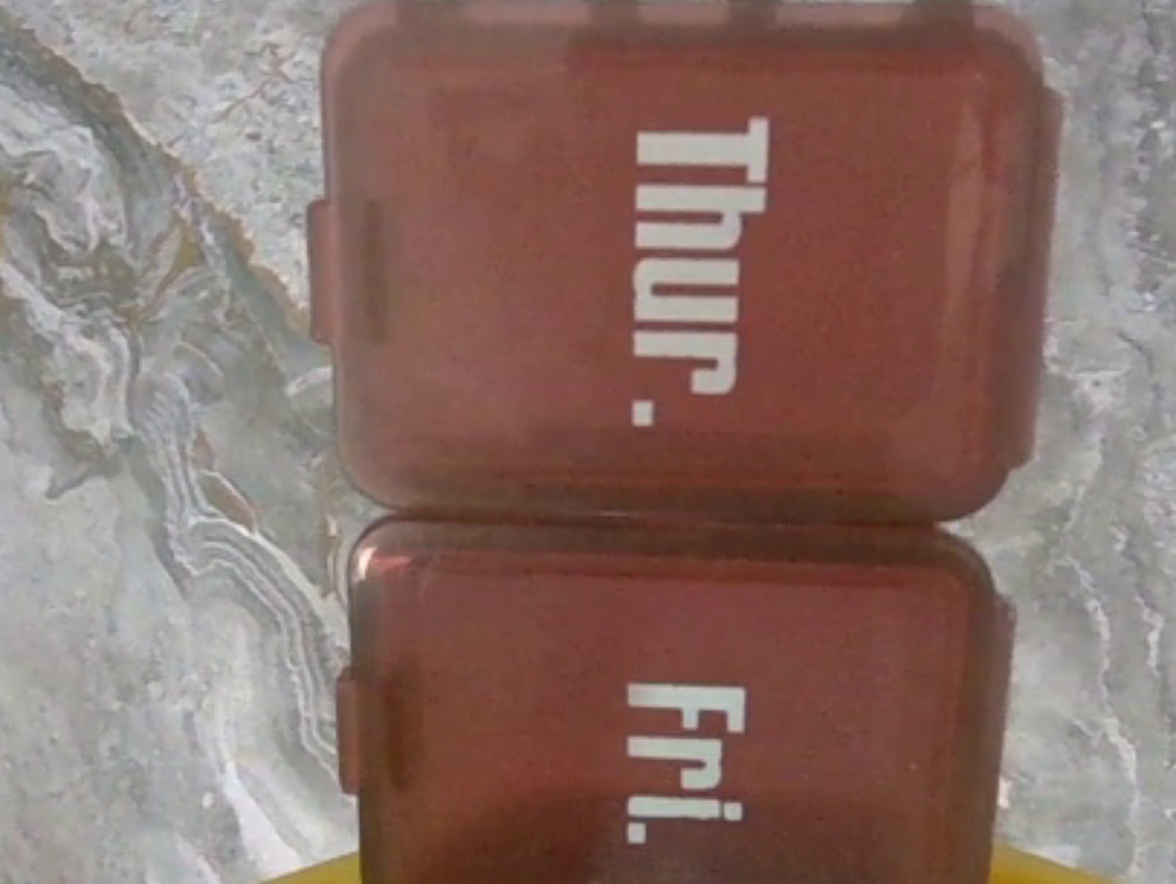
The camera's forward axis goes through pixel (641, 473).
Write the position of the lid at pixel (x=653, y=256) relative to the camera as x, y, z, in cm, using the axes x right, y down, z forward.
(0.1, -1.2, 6.1)

